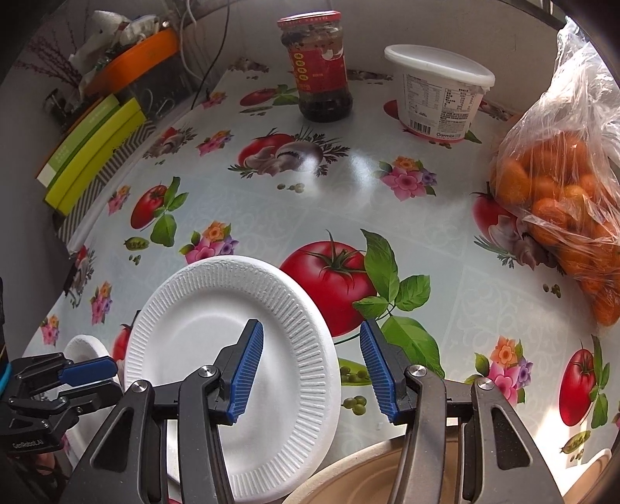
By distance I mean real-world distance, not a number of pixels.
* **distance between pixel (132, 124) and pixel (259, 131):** 35.0 cm.
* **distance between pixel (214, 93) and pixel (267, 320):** 46.1 cm.
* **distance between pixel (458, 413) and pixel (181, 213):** 27.1 cm.
